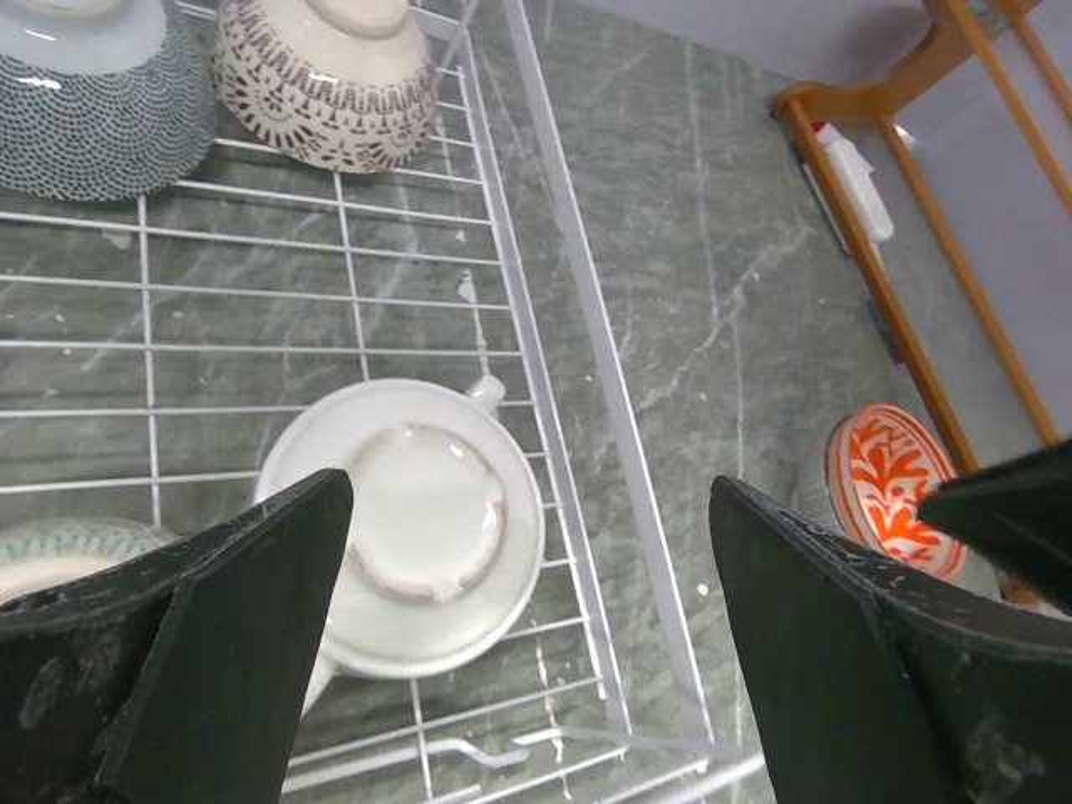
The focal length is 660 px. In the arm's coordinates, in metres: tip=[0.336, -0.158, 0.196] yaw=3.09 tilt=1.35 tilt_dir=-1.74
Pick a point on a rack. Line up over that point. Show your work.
Rack: pixel (180, 319)
Spot straight below the gripper: (420, 561)
Gap right in the picture: about -0.097 m
Gap up in the picture: about 0.120 m
Picture right, in the arm's axes = (cos(yaw), sin(yaw)) = (cos(3.09), sin(3.09)) = (-0.999, 0.052)
Picture up, in the arm's axes = (-sin(yaw), cos(yaw)) = (-0.052, -0.999)
Move = gap right * picture right + gap up * picture up = -0.097 * (-0.999, 0.052) + 0.120 * (-0.052, -0.999) = (0.091, -0.125) m
Goal = tip + move = (0.336, -0.158) + (0.091, -0.125) = (0.427, -0.283) m
Distance to move = sqrt(0.091^2 + (-0.125)^2) = 0.155 m
Lined up before the move (within 0.02 m)? 0.155 >= 0.02, so no
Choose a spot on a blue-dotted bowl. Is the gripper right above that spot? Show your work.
Blue-dotted bowl: pixel (106, 87)
Spot straight below the gripper: (420, 561)
Gap right in the picture: about -0.131 m
Gap up in the picture: about 0.157 m
Picture right, in the arm's axes = (cos(yaw), sin(yaw)) = (cos(3.09), sin(3.09)) = (-0.999, 0.052)
Picture up, in the arm's axes = (-sin(yaw), cos(yaw)) = (-0.052, -0.999)
Move = gap right * picture right + gap up * picture up = -0.131 * (-0.999, 0.052) + 0.157 * (-0.052, -0.999) = (0.123, -0.164) m
Goal = tip + move = (0.336, -0.158) + (0.123, -0.164) = (0.459, -0.322) m
Distance to move = sqrt(0.123^2 + (-0.164)^2) = 0.205 m
Lined up (within 0.02 m)? 0.205 >= 0.02, so no
